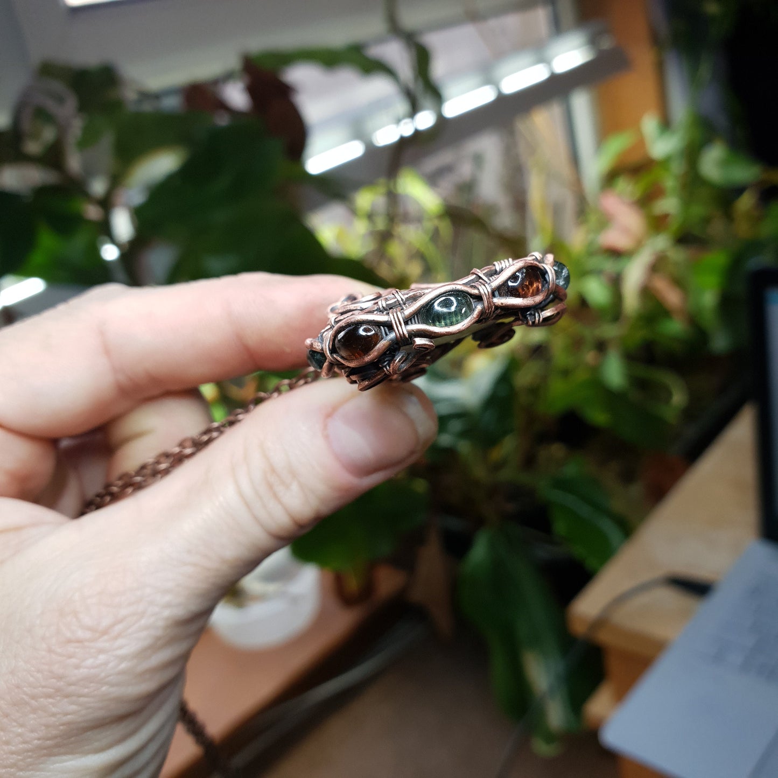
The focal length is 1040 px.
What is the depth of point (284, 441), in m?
0.17
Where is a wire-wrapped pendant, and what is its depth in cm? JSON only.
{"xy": [438, 320], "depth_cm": 14.1}
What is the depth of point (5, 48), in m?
0.27
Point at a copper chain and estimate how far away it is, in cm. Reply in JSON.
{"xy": [188, 447], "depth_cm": 20.2}
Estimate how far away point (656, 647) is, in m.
0.28
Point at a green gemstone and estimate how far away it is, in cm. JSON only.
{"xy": [447, 309], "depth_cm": 14.1}
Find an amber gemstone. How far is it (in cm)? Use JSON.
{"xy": [357, 341], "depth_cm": 14.1}
